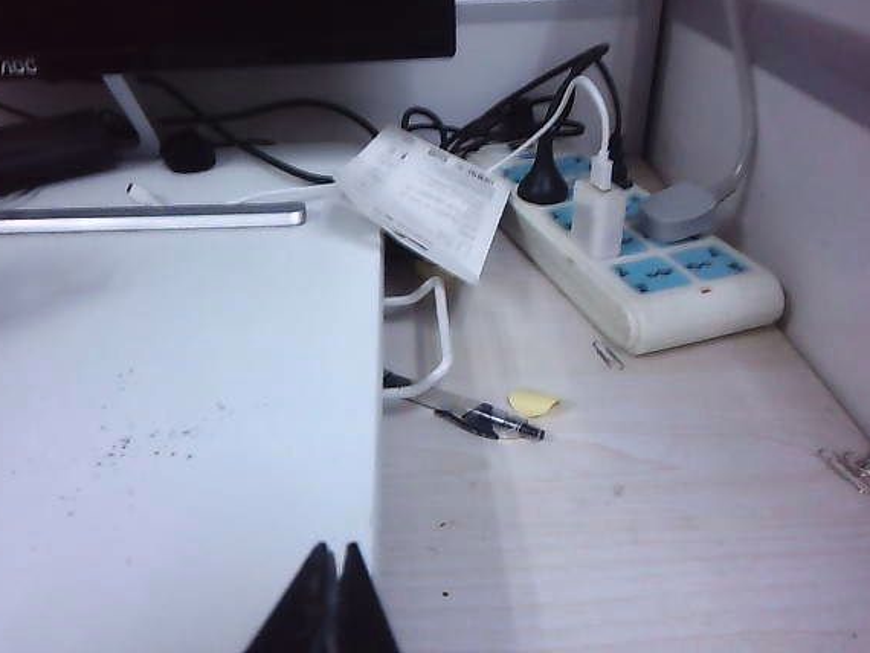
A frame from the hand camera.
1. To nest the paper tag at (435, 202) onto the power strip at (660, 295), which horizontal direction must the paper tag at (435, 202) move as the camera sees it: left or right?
right
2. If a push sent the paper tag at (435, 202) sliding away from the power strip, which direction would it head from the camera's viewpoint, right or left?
left
